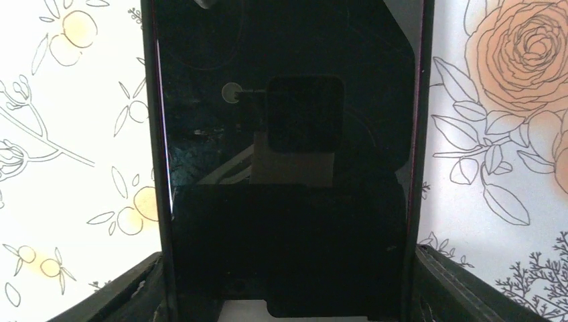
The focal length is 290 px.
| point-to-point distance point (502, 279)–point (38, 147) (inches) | 6.3 |
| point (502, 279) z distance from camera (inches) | 3.9 |
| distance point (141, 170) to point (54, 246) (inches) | 1.6 |
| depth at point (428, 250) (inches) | 3.5 |
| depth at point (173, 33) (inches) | 3.2 |
